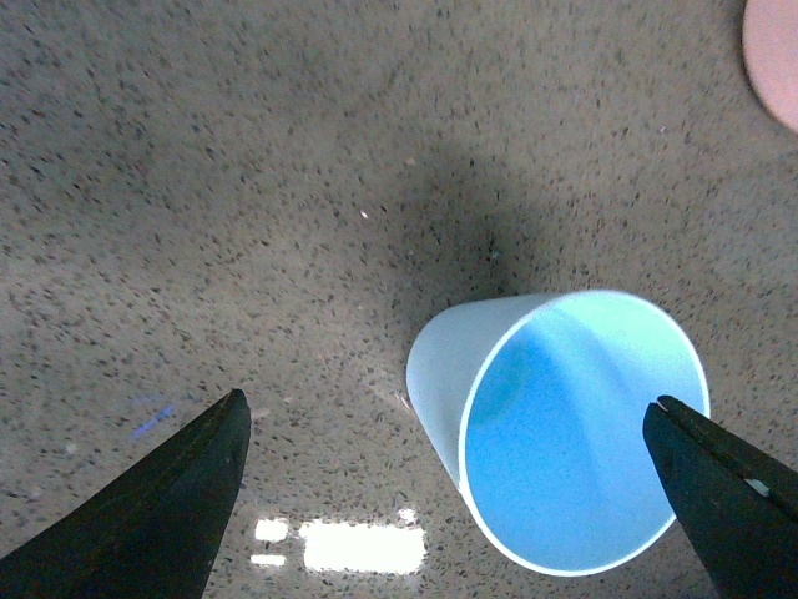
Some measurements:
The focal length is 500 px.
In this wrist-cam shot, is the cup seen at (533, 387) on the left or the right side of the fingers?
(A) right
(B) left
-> A
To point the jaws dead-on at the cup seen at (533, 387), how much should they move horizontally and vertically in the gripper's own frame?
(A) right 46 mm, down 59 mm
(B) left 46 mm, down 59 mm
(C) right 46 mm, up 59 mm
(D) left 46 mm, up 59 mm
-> A
